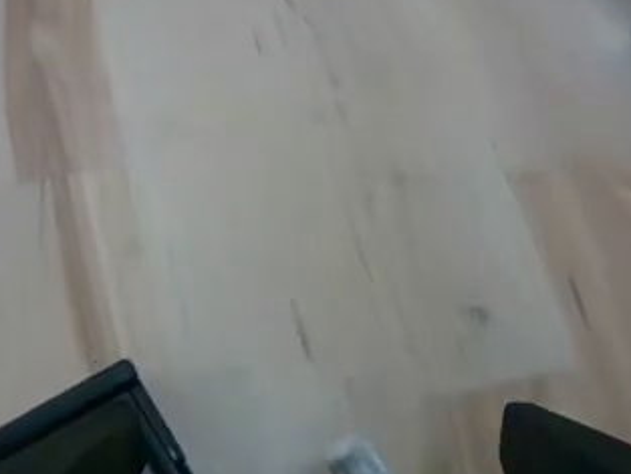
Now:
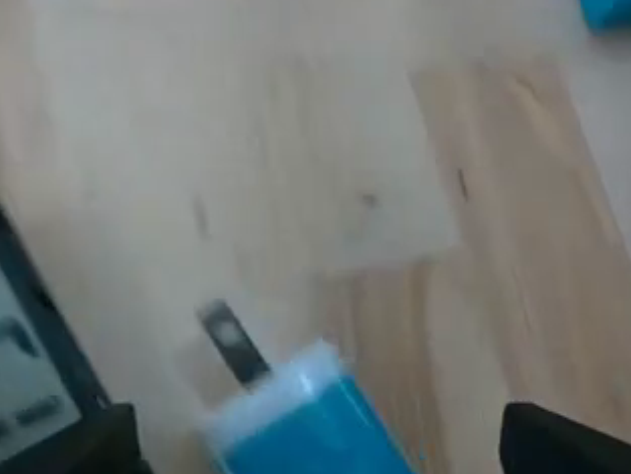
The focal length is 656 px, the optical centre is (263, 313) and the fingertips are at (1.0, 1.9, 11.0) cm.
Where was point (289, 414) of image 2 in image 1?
out of view
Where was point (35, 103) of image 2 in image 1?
[129, 233]
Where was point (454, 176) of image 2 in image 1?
[566, 285]
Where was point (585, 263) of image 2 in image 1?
out of view
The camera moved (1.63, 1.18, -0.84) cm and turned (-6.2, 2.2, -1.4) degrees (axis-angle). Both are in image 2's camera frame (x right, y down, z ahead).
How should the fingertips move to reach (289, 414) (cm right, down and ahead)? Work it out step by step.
Match in image 1: out of view, so can't triangulate
Depth by eye ≈ 11.4 cm
Right of the camera = (x − centre x) × depth / focal length = (289 − 263) × 11.4 / 656 = 0.5 cm
Down from the camera = (y − centre y) × depth / focal length = (414 − 313) × 11.4 / 656 = 1.8 cm
Offset = (right, down, depth) − fingertips = (0.5, 1.8, 11.4) − (1.0, 1.9, 11.0) = (-0.5, -0.1, 0.4) cm
Between the fingers? yes
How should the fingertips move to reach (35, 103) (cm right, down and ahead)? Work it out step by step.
Match in image 1: (129, 233)
Lens distortion: small
Without the rotation = (129, 233) rotated by (6.2, -2.2, 1.4) degrees = (103, 155)
Shift in x = 103 − 35 = 68 px
Pixels from centre = 103 − 263 = -160 px
Depth = (focal length × move right − pixels from centre × move ahead) / shift = (656 × 1.63 − (-160) × (-0.84)) / 68 = (1069.28 − 134.4) / 68 = 934.88 / 68 = 13.7 cm
Right of the camera = (x − centre x) × depth / focal length = (35 − 263) × 13.7 / 656 = -4.8 cm
Down from the camera = (y − centre y) × depth / focal length = (103 − 313) × 13.7 / 656 = -4.4 cm
Offset = (right, down, depth) − fingertips = (-4.8, -4.4, 13.7) − (1.0, 1.9, 11.0) = (-5.8, -6.3, 2.7) cm
Between the fingers? no
